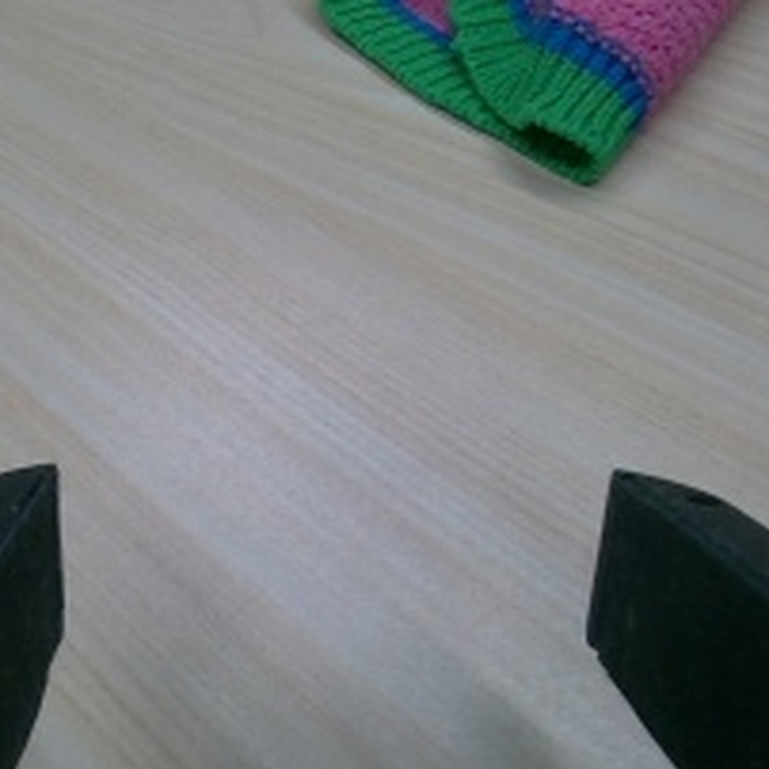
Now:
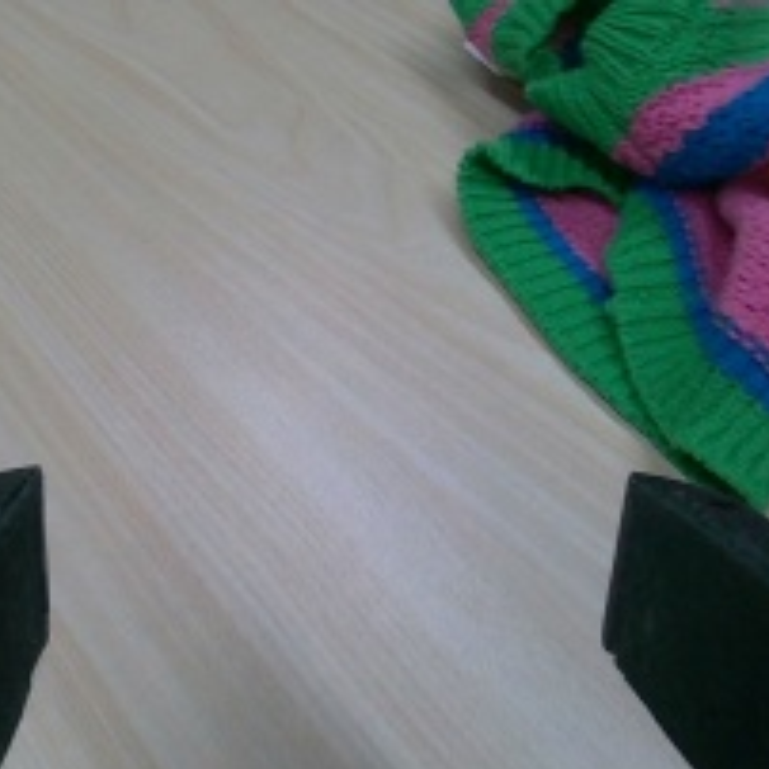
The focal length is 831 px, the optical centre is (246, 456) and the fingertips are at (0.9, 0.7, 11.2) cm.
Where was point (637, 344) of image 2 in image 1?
[482, 65]
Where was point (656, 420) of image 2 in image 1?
[503, 116]
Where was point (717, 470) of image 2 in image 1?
[554, 128]
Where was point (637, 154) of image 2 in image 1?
out of view
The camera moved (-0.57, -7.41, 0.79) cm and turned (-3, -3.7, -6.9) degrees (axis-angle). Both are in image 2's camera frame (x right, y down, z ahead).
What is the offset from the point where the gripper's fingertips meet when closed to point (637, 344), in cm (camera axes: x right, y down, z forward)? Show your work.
In image 1: (482, 65)
Lens distortion: small
With the camera's turn undone = (482, 65) rotated by (3, 3.7, 6.9) degrees = (599, 37)
Parallax in y = 37 - 344 = -307 px
Pixels from centre = 37 - 456 = -419 px
Depth = (focal length * move down - pixels from centre * move ahead) / parallax = (831 * (-7.41) - (-419) * 0.79) / (-307) = (-6157.71 - (-331.01)) / (-307) = -5826.7 / (-307) = 19.0 cm
Right of the camera = (x - centre x) * depth / focal length = (637 - 246) * 19.0 / 831 = 8.9 cm
Down from the camera = (y - centre y) * depth / focal length = (344 - 456) * 19.0 / 831 = -2.6 cm
From the fingertips = (right, down, depth) - fingertips = (8.9, -2.6, 19.0) - (0.9, 0.7, 11.2) = (8.0, -3.3, 7.8) cm
Is that point where the fingertips would close? no
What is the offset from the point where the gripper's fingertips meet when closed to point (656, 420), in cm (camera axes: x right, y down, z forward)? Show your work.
In image 1: (503, 116)
Lens distortion: small
With the camera's turn undone = (503, 116) rotated by (3, 3.7, 6.9) degrees = (614, 94)
Parallax in y = 94 - 420 = -326 px
Pixels from centre = 94 - 456 = -362 px
Depth = (focal length * move down - pixels from centre * move ahead) / parallax = (831 * (-7.41) - (-362) * 0.79) / (-326) = (-6157.71 - (-285.98)) / (-326) = -5871.73 / (-326) = 18.0 cm
Right of the camera = (x - centre x) * depth / focal length = (656 - 246) * 18.0 / 831 = 8.9 cm
Down from the camera = (y - centre y) * depth / focal length = (420 - 456) * 18.0 / 831 = -0.8 cm
From the fingertips = (right, down, depth) - fingertips = (8.9, -0.8, 18.0) - (0.9, 0.7, 11.2) = (8.0, -1.5, 6.8) cm
Is that point where the fingertips would close? no
